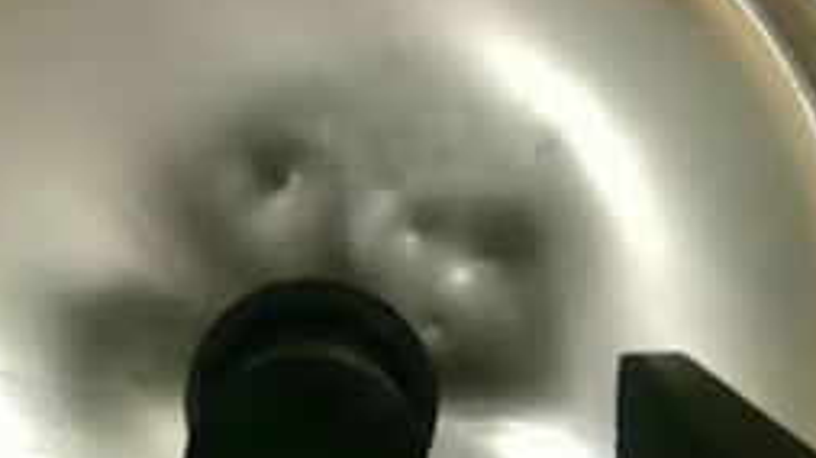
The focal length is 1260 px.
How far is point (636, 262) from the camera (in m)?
0.149
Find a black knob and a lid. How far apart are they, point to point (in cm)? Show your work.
Black knob: pixel (308, 430), depth ~ 11.6 cm
Lid: pixel (320, 27), depth ~ 14.8 cm
Difference in the image plane ~ 3.9 cm
Depth difference = 14.8 - 11.6 = 3.2 cm
Total distance = sqrt(difference in the image plane**2 + depth difference**2) = sqrt(3.9**2 + 3.2**2) = 5.0 cm
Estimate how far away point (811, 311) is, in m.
0.151
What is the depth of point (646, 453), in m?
0.109
